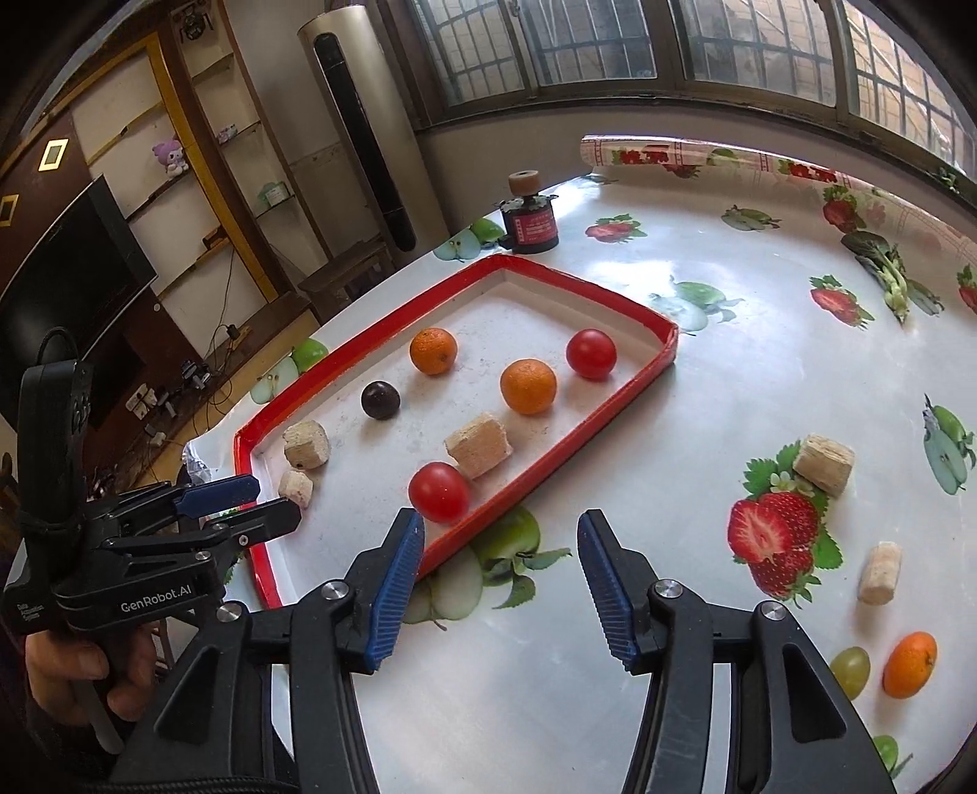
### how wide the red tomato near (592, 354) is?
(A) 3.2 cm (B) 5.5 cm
(A)

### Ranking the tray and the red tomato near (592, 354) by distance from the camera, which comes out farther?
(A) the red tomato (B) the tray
(B)

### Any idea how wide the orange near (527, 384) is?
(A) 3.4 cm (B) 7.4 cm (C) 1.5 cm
(A)

